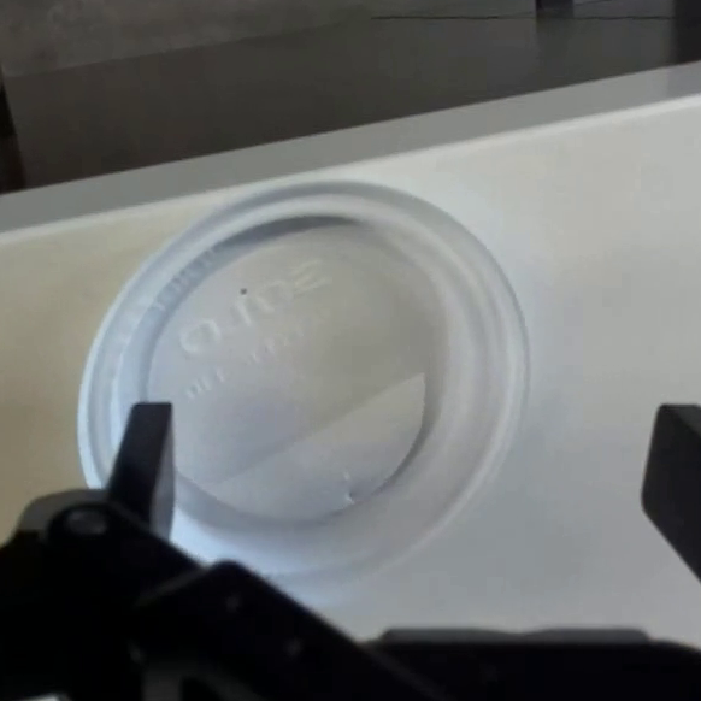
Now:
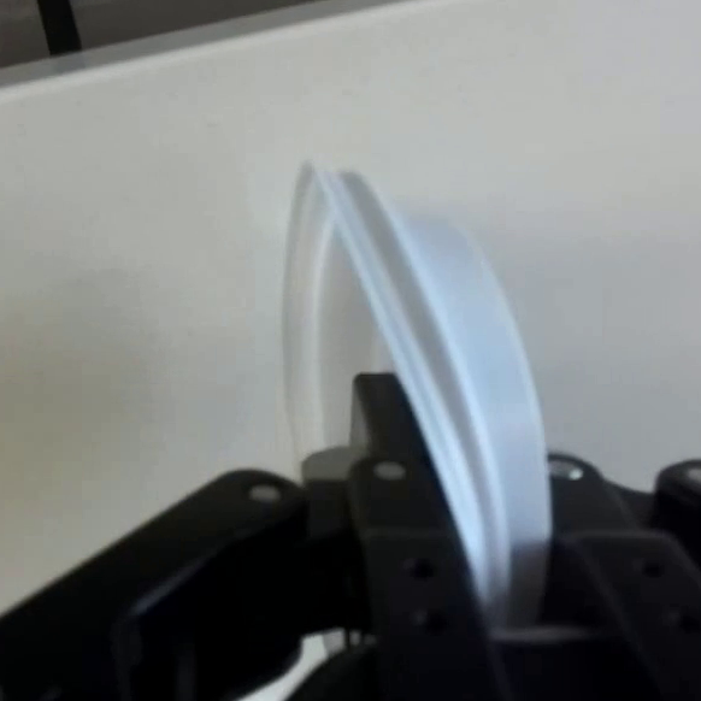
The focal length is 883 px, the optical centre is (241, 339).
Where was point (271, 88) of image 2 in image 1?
[152, 259]
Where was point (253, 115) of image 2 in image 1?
[134, 284]
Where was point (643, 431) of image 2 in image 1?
[545, 585]
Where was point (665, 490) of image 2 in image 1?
on the gripper
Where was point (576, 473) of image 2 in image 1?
on the gripper
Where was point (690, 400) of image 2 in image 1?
[592, 554]
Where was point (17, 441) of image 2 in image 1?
out of view
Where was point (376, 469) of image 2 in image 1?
on the gripper
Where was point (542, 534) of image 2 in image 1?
on the gripper
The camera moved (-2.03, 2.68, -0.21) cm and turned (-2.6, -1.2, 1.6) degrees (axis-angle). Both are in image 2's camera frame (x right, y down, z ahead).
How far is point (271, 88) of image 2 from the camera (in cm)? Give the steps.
Match in image 1: (152, 259)
Lens distortion: small
With the camera's turn undone = (152, 259) rotated by (2.6, 1.2, -1.6) degrees = (167, 221)
Shift in y = 221 − 88 = 133 px
Pixels from centre = 221 − 339 = -118 px
Depth = (focal length × move down − pixels from centre × move ahead) ÷ shift = (883 × 2.68 − (-118) × (-0.21)) ÷ 133 = (2366.44 − 24.78) ÷ 133 = 2341.66 ÷ 133 = 17.6 cm
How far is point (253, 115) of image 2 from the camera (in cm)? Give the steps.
Match in image 1: (134, 284)
Lens distortion: small
With the camera's turn undone = (134, 284) rotated by (2.6, 1.2, -1.6) degrees = (150, 247)
Shift in y = 247 − 115 = 132 px
Pixels from centre = 247 − 339 = -92 px
Depth = (focal length × move down − pixels from centre × move ahead) ÷ shift = (883 × 2.68 − (-92) × (-0.21)) ÷ 132 = (2366.44 − 19.32) ÷ 132 = 2347.12 ÷ 132 = 17.8 cm
